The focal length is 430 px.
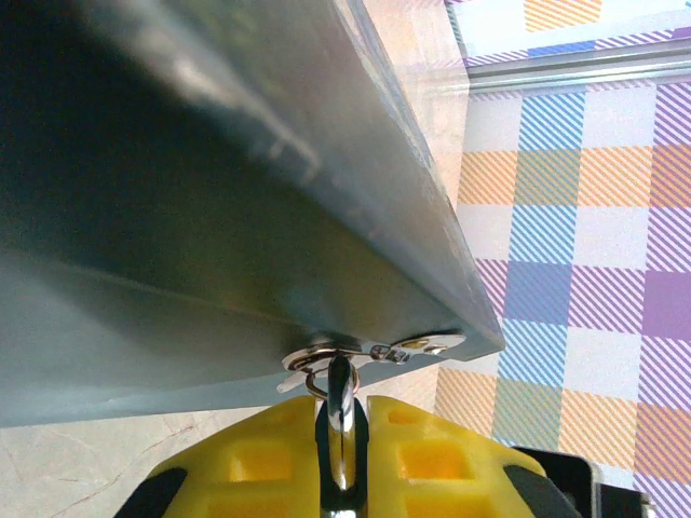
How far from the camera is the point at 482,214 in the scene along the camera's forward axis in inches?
26.63

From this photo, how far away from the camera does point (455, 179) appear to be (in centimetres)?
60.9

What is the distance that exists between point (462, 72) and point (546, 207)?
0.773ft

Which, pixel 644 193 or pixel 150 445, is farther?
pixel 644 193

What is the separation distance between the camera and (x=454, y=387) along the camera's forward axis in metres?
0.652

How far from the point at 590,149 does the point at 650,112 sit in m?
0.088

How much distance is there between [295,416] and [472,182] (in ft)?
2.193

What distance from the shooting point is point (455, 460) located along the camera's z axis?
0.231ft

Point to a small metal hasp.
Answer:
(428,344)

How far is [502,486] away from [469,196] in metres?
0.672

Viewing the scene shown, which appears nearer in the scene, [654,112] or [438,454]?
[438,454]

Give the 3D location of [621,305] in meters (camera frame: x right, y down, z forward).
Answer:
(0.387, 0.063, 0.576)

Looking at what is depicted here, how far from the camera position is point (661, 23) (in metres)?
0.546

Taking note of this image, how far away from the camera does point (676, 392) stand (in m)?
0.536

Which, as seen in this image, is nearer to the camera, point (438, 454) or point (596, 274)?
point (438, 454)

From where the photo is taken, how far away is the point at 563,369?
23.41 inches

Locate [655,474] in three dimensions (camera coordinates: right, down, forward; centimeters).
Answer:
(40.2, 27.2, 53.3)

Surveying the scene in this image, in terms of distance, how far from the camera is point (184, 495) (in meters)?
0.057
